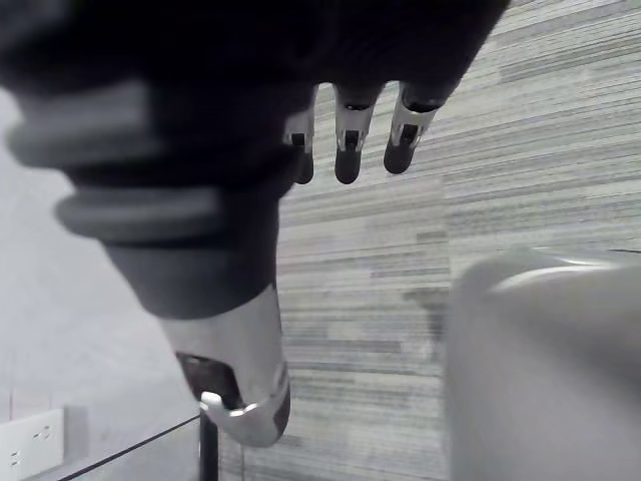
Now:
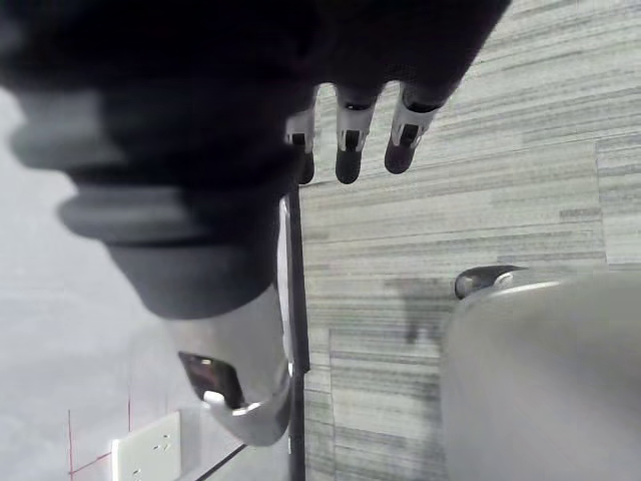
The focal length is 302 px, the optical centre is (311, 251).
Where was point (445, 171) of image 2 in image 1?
[332, 200]
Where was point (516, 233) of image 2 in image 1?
[384, 253]
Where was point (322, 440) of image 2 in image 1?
[232, 443]
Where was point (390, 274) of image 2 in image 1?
[290, 289]
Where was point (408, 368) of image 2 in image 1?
[301, 373]
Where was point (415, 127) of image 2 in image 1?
on the gripper
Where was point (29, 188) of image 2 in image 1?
out of view
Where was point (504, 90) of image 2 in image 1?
[377, 134]
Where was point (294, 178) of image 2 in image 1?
on the gripper
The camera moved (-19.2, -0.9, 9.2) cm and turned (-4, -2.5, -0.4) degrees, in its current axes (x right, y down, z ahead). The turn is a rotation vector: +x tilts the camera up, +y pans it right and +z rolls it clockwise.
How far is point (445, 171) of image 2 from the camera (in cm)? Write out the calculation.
Match in image 1: (332, 200)
Lens distortion: small
With the camera's turn undone = (332, 200) rotated by (4, 2.5, 0.4) degrees = (346, 178)
Shift in x = 346 - 445 = -99 px
Pixels from centre = 346 - 311 = 35 px
Depth = (focal length * move right - pixels from centre * move ahead) / shift = (302 * (-19.2) - 35 * 9.2) / (-99) = (-5798.4 - 322) / (-99) = -6120.4 / (-99) = 61.8 cm
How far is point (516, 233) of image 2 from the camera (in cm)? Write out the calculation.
Match in image 1: (384, 253)
Lens distortion: small
With the camera's turn undone = (384, 253) rotated by (4, 2.5, 0.4) degrees = (398, 232)
Shift in x = 398 - 516 = -118 px
Pixels from centre = 398 - 311 = 87 px
Depth = (focal length * move right - pixels from centre * move ahead) / shift = (302 * (-19.2) - 87 * 9.2) / (-118) = (-5798.4 - 800.4) / (-118) = -6598.8 / (-118) = 55.9 cm
